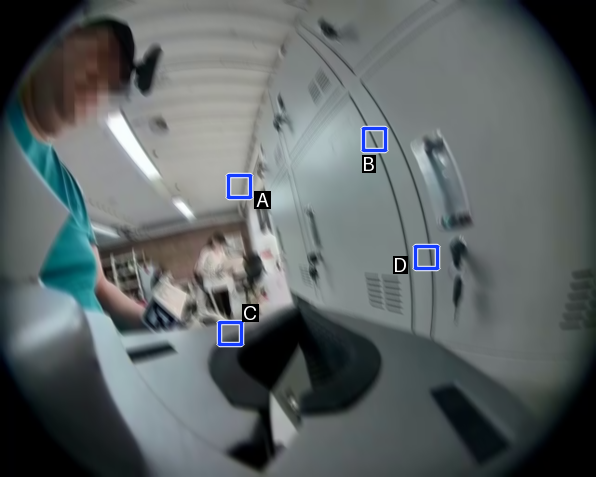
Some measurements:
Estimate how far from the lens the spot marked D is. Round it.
14 centimetres
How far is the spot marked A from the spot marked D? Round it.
391 centimetres
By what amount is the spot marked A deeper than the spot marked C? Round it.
333 centimetres
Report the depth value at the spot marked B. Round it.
17 centimetres
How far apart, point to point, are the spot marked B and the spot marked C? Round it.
27 centimetres
